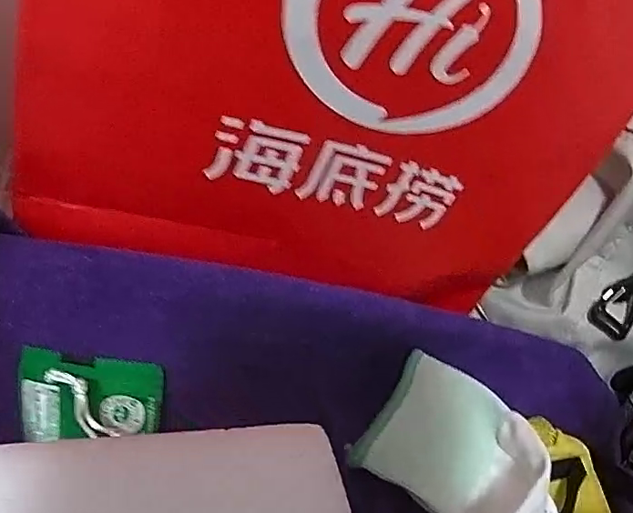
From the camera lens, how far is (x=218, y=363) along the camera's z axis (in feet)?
0.712

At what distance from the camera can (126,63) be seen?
0.154 meters

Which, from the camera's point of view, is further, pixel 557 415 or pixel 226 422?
pixel 557 415

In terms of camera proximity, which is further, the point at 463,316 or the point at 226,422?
the point at 463,316

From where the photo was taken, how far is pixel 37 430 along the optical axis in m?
0.164

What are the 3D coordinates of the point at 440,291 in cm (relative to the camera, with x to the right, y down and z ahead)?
(5.9, 1.4, 26.4)

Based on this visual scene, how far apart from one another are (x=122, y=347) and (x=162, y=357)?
0.017 metres

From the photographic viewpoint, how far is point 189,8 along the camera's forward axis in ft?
0.479

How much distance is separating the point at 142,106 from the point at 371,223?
0.322 feet

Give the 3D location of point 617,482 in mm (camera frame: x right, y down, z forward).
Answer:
(170, 104, 254)

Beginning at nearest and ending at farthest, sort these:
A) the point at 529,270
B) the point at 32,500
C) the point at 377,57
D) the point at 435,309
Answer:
1. the point at 32,500
2. the point at 377,57
3. the point at 435,309
4. the point at 529,270

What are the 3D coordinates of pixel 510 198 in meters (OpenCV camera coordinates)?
(0.083, -0.028, 0.227)

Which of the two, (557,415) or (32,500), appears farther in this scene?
(557,415)

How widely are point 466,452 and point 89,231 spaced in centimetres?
17.8

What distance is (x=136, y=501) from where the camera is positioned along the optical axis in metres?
0.093

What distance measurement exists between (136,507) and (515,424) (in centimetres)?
18.0

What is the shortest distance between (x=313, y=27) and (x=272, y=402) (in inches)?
5.70

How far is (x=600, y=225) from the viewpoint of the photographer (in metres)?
0.278

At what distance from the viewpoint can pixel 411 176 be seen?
0.207m

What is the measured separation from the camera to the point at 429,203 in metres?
0.220

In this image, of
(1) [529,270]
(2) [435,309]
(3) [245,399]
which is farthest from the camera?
(1) [529,270]

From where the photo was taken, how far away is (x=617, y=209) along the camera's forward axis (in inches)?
10.55

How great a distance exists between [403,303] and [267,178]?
95 mm
